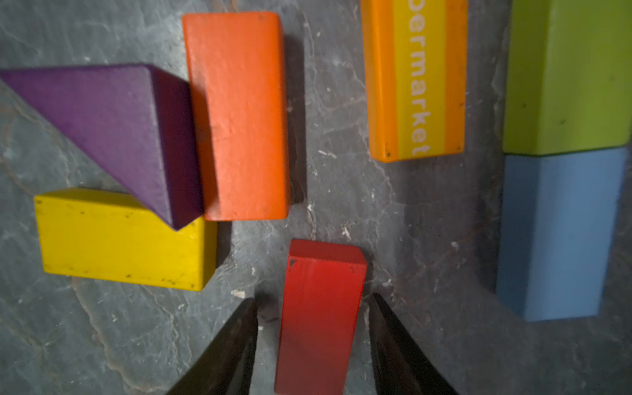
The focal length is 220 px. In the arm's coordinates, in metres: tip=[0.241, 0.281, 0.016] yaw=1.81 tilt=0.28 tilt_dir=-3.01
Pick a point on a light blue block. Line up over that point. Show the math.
Light blue block: pixel (560, 194)
Where the gripper would land: (312, 317)
Gap right in the image ≈ 0.086 m
Gap up in the image ≈ 0.052 m
Image right, in the arm's axes = (cos(yaw), sin(yaw)) = (cos(1.81), sin(1.81)) = (-0.237, 0.972)
Image up, in the arm's axes = (-sin(yaw), cos(yaw)) = (-0.972, -0.237)
Move = gap right · image right + gap up · image up = 0.086 · (-0.237, 0.972) + 0.052 · (-0.972, -0.237) = (-0.071, 0.071) m
New position = tip + move = (0.241, 0.281) + (-0.071, 0.071) = (0.170, 0.352) m
Length of the move = √((-0.071)² + 0.071²) = 0.100 m
Lined up before moving (within 0.02 m)? 0.100 ≥ 0.02, so no
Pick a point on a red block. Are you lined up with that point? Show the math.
Red block: pixel (326, 273)
Where the gripper would land: (312, 317)
Gap right in the image ≈ 0.005 m
Gap up in the image ≈ 0.025 m
Image right, in the arm's axes = (cos(yaw), sin(yaw)) = (cos(1.81), sin(1.81)) = (-0.237, 0.972)
Image up, in the arm's axes = (-sin(yaw), cos(yaw)) = (-0.972, -0.237)
Move = gap right · image right + gap up · image up = 0.005 · (-0.237, 0.972) + 0.025 · (-0.972, -0.237) = (-0.025, -0.001) m
New position = tip + move = (0.241, 0.281) + (-0.025, -0.001) = (0.216, 0.280) m
Length of the move = √((-0.025)² + (-0.001)²) = 0.025 m
Lined up (within 0.02 m)? 0.025 ≥ 0.02, so no
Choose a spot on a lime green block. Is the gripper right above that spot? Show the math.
Lime green block: pixel (569, 76)
Where the gripper would land: (312, 317)
Gap right in the image ≈ 0.079 m
Gap up in the image ≈ 0.088 m
Image right, in the arm's axes = (cos(yaw), sin(yaw)) = (cos(1.81), sin(1.81)) = (-0.237, 0.972)
Image up, in the arm's axes = (-sin(yaw), cos(yaw)) = (-0.972, -0.237)
Move = gap right · image right + gap up · image up = 0.079 · (-0.237, 0.972) + 0.088 · (-0.972, -0.237) = (-0.104, 0.056) m
New position = tip + move = (0.241, 0.281) + (-0.104, 0.056) = (0.137, 0.337) m
Length of the move = √((-0.104)² + 0.056²) = 0.118 m
Lined up (within 0.02 m)? 0.118 ≥ 0.02, so no
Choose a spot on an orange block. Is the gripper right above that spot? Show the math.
Orange block: pixel (235, 59)
Where the gripper would land: (312, 317)
Gap right in the image ≈ -0.023 m
Gap up in the image ≈ 0.091 m
Image right, in the arm's axes = (cos(yaw), sin(yaw)) = (cos(1.81), sin(1.81)) = (-0.237, 0.972)
Image up, in the arm's axes = (-sin(yaw), cos(yaw)) = (-0.972, -0.237)
Move = gap right · image right + gap up · image up = -0.023 · (-0.237, 0.972) + 0.091 · (-0.972, -0.237) = (-0.083, -0.044) m
New position = tip + move = (0.241, 0.281) + (-0.083, -0.044) = (0.158, 0.237) m
Length of the move = √((-0.083)² + (-0.044)²) = 0.094 m
Lined up (within 0.02 m)? 0.094 ≥ 0.02, so no
